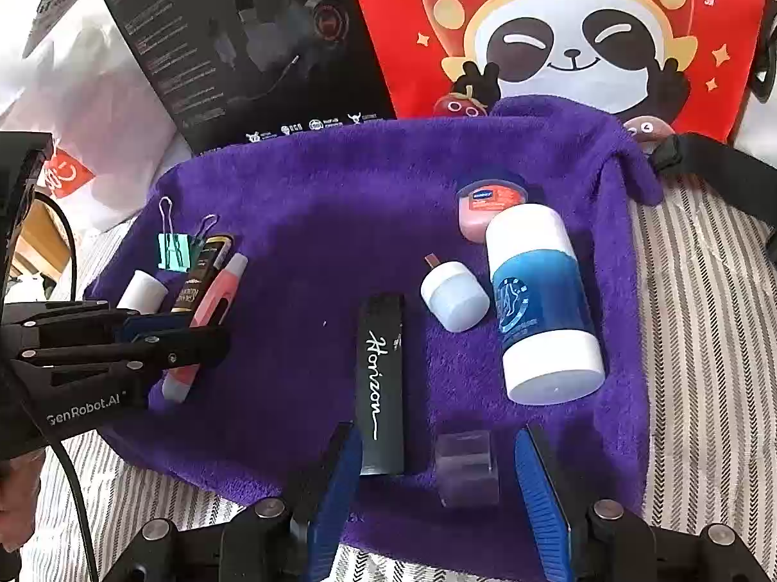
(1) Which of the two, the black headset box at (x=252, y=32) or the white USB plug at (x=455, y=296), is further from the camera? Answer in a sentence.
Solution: Of the black headset box at (x=252, y=32) and the white USB plug at (x=455, y=296), the more remote from the camera is the black headset box.
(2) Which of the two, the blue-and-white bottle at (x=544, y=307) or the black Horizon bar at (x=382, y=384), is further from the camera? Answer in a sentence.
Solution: Of the blue-and-white bottle at (x=544, y=307) and the black Horizon bar at (x=382, y=384), the more remote from the camera is the black Horizon bar.
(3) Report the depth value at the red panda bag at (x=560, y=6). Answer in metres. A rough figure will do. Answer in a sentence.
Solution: Along the camera's viewing axis, the red panda bag at (x=560, y=6) is 0.14 metres out.
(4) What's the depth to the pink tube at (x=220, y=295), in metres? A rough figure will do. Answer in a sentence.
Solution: The distance from the camera to the pink tube at (x=220, y=295) is 0.19 metres.
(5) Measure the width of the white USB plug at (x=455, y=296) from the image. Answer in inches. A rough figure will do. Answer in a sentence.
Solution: The width across the white USB plug at (x=455, y=296) works out to 1 inch.
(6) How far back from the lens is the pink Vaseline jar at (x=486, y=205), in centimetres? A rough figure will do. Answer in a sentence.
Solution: Measured from the camera, the pink Vaseline jar at (x=486, y=205) is 18 centimetres away.
